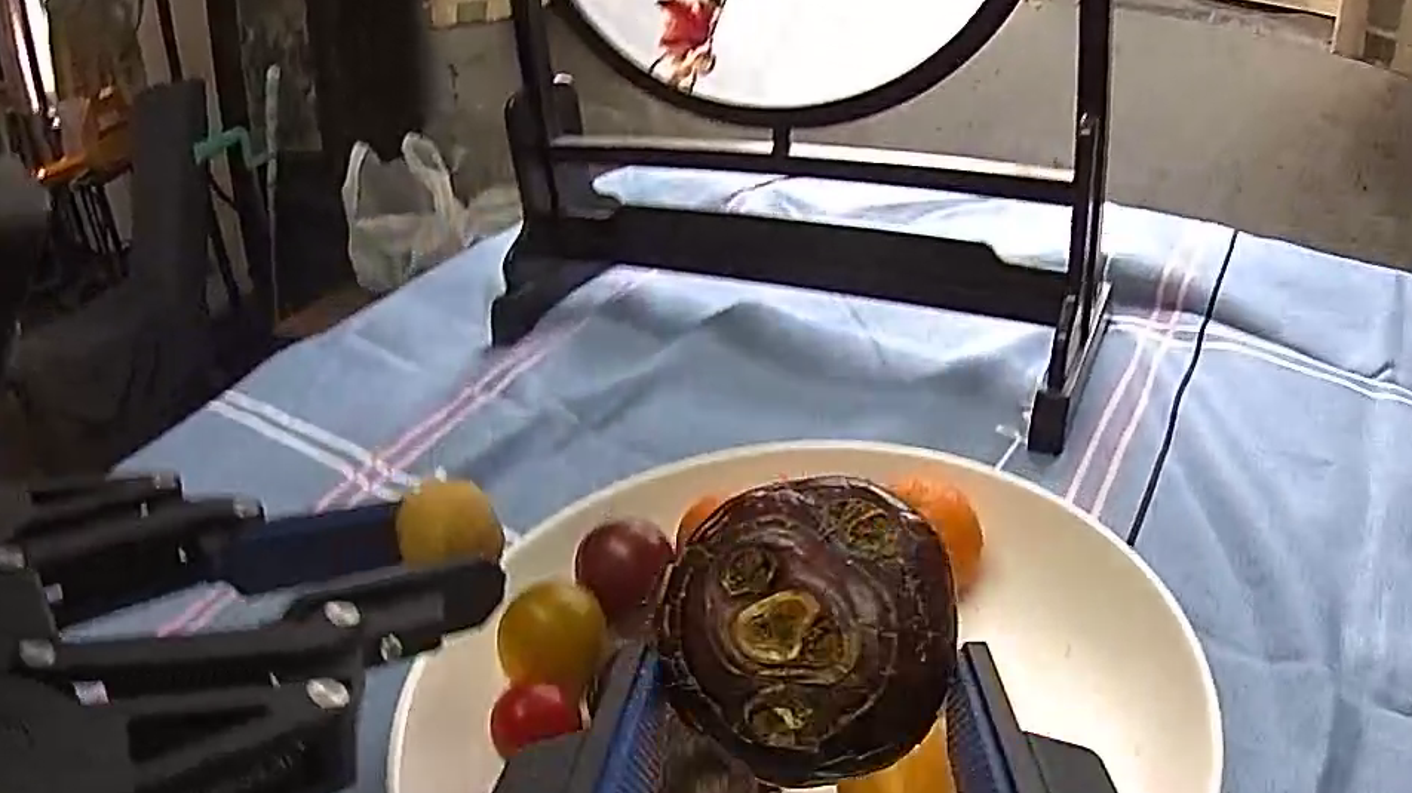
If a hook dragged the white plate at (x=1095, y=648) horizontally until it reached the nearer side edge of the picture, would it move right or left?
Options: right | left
right
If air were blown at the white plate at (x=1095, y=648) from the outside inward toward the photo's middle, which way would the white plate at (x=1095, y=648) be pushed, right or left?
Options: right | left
left
